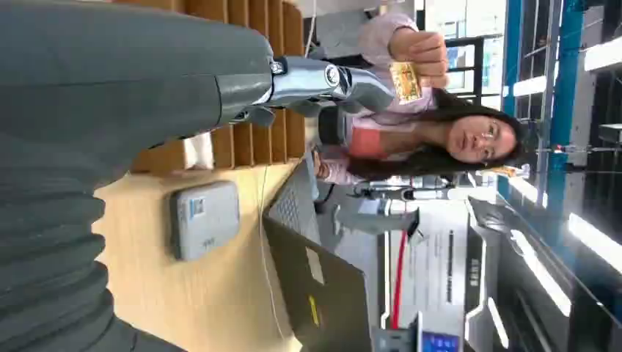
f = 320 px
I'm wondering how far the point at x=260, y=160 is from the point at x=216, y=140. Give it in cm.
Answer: Estimated: 7.3 cm.
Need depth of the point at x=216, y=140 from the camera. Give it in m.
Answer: Approximately 0.381 m.
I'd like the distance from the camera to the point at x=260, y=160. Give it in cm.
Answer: Approximately 43.6 cm.
